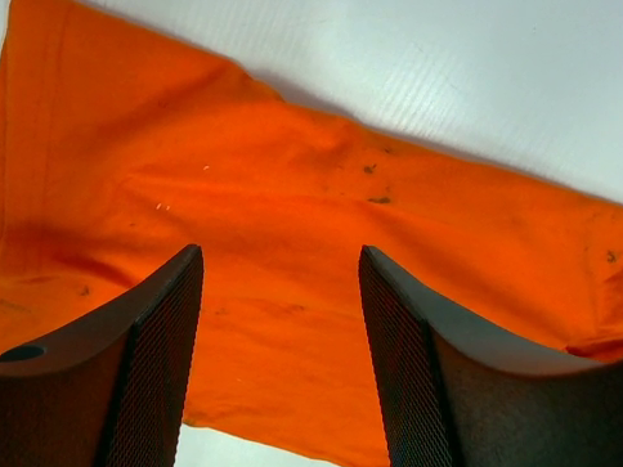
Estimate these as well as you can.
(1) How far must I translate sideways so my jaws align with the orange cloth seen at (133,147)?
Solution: Left: 8.0 cm
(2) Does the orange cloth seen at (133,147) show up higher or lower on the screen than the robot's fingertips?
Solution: Higher
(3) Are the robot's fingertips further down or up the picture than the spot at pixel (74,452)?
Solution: Up
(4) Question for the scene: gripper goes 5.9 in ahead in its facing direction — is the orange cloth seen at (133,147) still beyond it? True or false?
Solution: False
